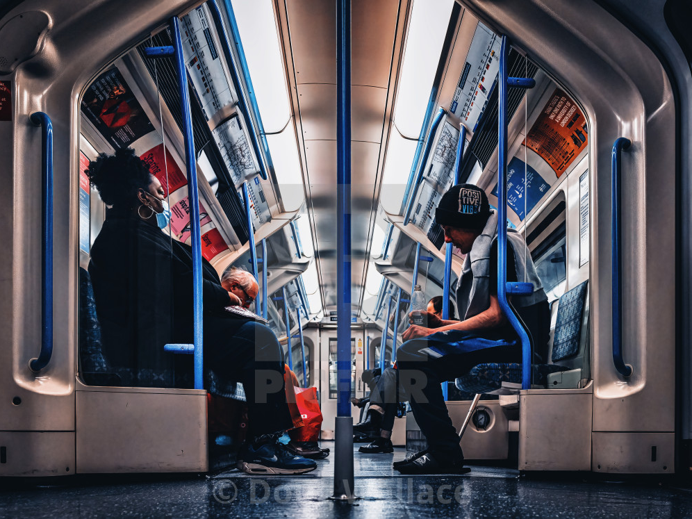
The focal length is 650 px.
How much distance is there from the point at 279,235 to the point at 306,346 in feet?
17.2

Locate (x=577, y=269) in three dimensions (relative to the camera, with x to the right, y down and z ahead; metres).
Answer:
(1.22, 0.06, 3.42)

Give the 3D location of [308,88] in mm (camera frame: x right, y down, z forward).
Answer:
(-249, -1124, 4241)

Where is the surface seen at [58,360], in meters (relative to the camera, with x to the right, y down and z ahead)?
(-1.11, 0.39, 2.49)

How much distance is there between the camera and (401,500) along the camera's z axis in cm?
197

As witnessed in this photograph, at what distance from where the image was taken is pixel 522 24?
2745 millimetres

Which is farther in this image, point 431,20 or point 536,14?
point 431,20

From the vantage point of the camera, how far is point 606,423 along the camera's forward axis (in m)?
2.64

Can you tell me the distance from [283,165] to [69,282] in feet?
10.7

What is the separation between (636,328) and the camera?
266cm

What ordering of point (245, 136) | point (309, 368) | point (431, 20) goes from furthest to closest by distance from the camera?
point (309, 368) > point (245, 136) > point (431, 20)

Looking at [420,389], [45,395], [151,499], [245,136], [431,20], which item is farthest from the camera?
[245,136]

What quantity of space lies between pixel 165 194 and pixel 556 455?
6.85ft

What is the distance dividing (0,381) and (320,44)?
2.45 metres

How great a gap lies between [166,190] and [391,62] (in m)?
1.67

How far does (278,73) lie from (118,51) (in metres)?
1.60

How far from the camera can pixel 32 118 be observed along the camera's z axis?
97.7 inches

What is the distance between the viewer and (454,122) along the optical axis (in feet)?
15.0

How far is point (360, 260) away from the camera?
9392mm

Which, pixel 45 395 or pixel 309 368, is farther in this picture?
pixel 309 368

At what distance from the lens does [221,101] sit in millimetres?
4334

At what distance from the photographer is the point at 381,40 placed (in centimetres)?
375
